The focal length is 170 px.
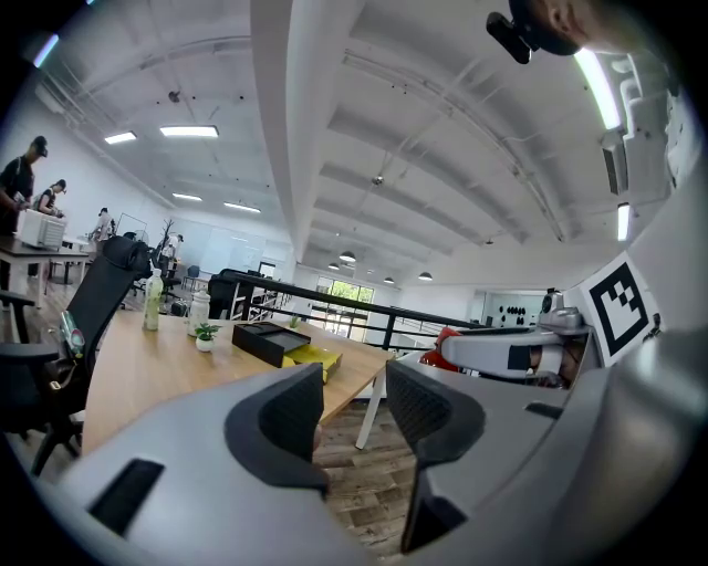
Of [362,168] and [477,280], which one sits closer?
[362,168]

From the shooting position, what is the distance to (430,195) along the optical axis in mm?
3406

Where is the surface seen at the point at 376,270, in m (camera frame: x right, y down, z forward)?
(0.854, -0.497, 6.272)

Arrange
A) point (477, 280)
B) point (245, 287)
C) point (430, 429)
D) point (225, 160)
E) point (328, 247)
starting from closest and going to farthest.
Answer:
1. point (430, 429)
2. point (245, 287)
3. point (225, 160)
4. point (477, 280)
5. point (328, 247)

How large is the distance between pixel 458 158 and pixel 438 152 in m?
0.376

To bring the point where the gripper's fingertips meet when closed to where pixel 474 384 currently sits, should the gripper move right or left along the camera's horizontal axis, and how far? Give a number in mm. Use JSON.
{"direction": "right", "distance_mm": 44}

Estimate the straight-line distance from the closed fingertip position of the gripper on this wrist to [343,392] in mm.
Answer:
436

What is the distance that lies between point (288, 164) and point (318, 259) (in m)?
4.764

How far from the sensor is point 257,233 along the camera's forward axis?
15.469 feet

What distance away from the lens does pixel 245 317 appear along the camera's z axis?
1.273 meters

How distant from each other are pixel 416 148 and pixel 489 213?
2305 millimetres

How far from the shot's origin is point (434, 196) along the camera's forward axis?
3.402 m

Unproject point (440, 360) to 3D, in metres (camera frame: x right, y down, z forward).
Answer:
(0.079, 0.071, 0.135)

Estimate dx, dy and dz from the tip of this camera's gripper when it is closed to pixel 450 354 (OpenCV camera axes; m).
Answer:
(0.078, 0.010, 0.020)

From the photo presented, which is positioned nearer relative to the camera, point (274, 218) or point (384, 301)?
point (274, 218)

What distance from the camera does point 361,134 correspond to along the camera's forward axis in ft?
6.831

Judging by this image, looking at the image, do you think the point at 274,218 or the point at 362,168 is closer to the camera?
the point at 362,168

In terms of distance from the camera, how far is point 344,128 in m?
2.020

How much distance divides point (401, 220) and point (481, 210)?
2.237m

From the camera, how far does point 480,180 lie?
2.438 meters

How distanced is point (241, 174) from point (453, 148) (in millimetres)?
4809

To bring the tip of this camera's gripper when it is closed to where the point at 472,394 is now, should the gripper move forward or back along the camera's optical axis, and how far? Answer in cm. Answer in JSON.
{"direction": "back", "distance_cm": 6.0}

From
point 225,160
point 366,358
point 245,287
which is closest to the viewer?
point 366,358

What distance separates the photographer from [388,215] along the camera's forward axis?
4608 millimetres

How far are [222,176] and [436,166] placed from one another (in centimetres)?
528.5

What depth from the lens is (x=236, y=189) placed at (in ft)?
13.507

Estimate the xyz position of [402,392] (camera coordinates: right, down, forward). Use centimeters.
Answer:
(2.6, 6.0, 7.9)
